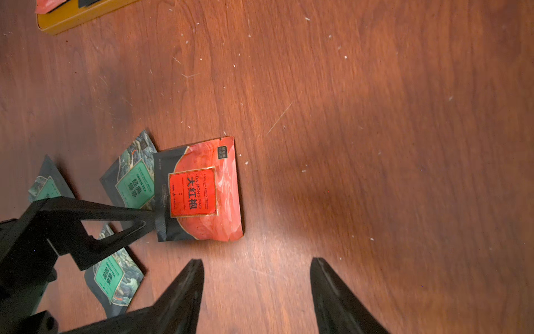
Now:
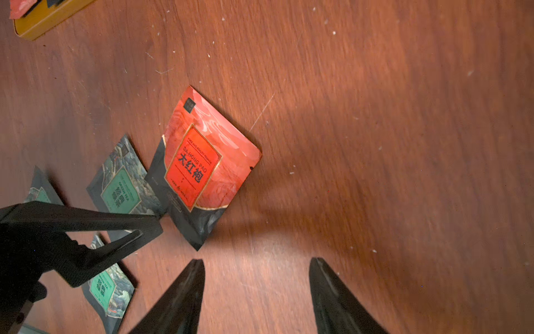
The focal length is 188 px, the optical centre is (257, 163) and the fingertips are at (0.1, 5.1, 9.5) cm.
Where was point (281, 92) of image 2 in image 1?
[298, 102]
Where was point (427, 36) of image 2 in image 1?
[419, 67]
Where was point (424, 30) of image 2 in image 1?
[417, 62]
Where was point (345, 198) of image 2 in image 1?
[349, 194]
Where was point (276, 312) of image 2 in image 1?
[283, 295]
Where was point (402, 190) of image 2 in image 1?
[396, 188]
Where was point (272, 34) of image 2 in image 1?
[293, 52]
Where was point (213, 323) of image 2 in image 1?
[222, 307]
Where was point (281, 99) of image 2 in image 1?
[297, 108]
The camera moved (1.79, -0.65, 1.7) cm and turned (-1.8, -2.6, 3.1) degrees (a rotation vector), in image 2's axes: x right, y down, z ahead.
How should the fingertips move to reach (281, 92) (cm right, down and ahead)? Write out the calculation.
In image 1: (298, 102)
Lens distortion: small
With the camera's turn undone = (298, 102) rotated by (1.8, 2.6, -3.1) degrees = (304, 92)
Disparity in x = 304 − 281 = 23 px
Pixels from centre = 304 − 257 = 47 px
Depth = (focal length × move right − pixels from centre × move ahead) / disparity = (188 × 1.79 − 47 × 1.7) / 23 = (336.52 − 79.9) / 23 = 256.62 / 23 = 11.2 cm
Right of the camera ≈ 1.4 cm
Down from the camera ≈ -4.0 cm
From the fingertips = (right, down, depth) − fingertips = (1.4, -4.0, 11.2) − (0.1, 5.1, 9.5) = (1.3, -9.1, 1.7) cm
Between the fingers? no
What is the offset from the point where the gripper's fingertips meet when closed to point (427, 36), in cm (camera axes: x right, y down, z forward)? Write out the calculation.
In image 1: (419, 67)
Lens distortion: small, but non-square pixels can throw off triangulation
Estimated depth ≈ 8.5 cm
Right of the camera ≈ 7.7 cm
Down from the camera ≈ -5.4 cm
From the fingertips = (right, down, depth) − fingertips = (7.7, -5.4, 8.5) − (0.1, 5.1, 9.5) = (7.6, -10.5, -1.0) cm
Between the fingers? no
